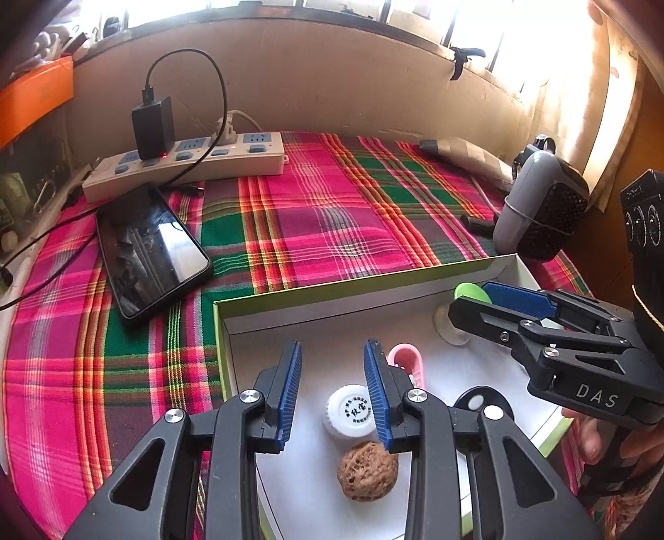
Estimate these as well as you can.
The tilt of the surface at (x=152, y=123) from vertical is 1°.
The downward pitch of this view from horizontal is 48°.
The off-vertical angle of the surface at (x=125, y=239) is 89°.
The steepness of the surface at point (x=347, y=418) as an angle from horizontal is 2°.
